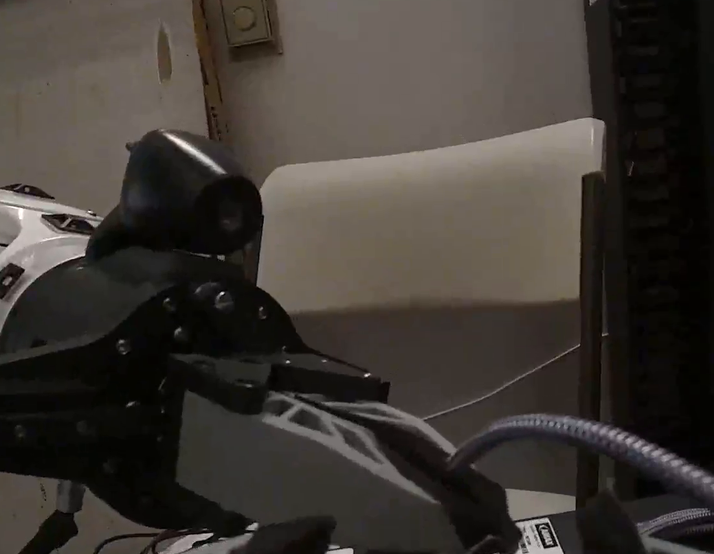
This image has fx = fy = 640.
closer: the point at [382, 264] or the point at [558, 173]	the point at [558, 173]
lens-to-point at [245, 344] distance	190 millimeters
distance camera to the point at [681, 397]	981 millimeters
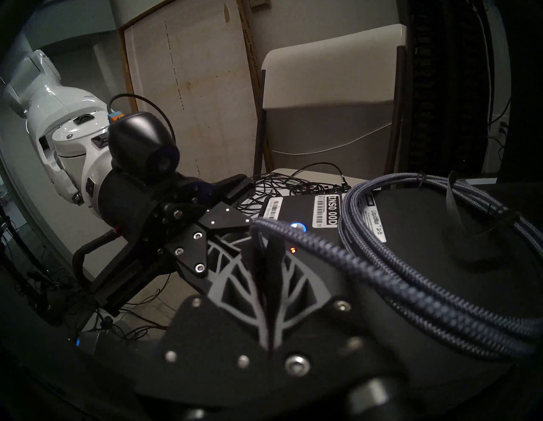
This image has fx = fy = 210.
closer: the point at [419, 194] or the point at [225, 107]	the point at [419, 194]
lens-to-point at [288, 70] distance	657 millimeters
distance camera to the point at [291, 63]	644 millimeters
